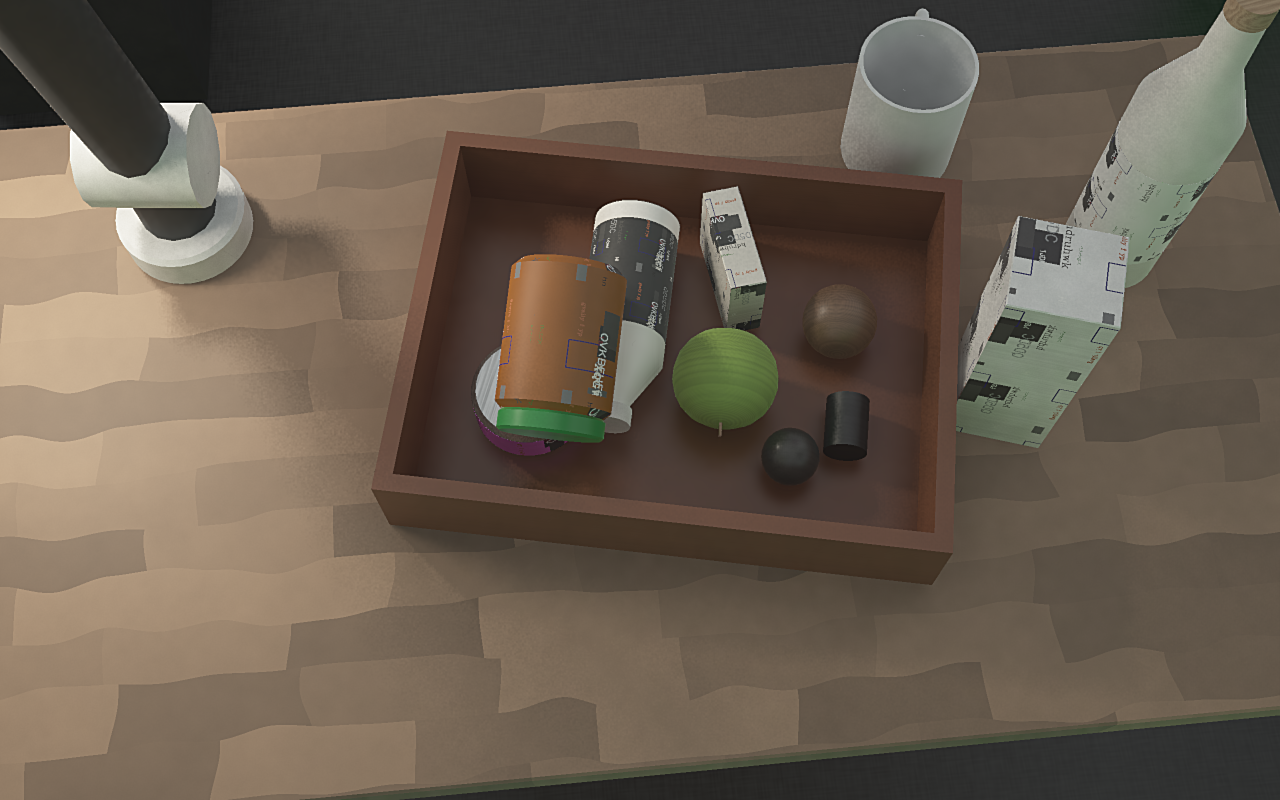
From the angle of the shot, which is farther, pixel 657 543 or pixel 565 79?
pixel 565 79

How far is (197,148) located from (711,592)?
1.631 ft

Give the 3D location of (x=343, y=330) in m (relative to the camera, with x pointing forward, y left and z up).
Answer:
(1.079, 0.234, 0.055)

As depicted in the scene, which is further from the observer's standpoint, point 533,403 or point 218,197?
point 218,197

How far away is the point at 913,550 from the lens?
92.7cm

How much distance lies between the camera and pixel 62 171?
1.141 metres

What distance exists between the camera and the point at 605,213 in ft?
3.447

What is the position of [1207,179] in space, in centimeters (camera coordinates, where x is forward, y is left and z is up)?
(95.7, -39.8, 15.5)

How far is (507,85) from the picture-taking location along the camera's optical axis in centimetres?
219.9

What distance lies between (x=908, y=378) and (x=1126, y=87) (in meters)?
0.347

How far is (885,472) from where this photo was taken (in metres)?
1.024

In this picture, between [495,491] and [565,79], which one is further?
[565,79]

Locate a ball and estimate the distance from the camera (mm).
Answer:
(790, 456), 985 mm

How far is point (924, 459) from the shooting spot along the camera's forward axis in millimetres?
1004

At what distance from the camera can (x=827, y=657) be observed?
0.969 m

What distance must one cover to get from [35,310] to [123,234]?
9.6cm

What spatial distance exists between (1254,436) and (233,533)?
77.1 centimetres

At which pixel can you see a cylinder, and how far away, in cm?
[846, 426], 100.4 cm

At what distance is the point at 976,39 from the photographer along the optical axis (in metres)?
2.232
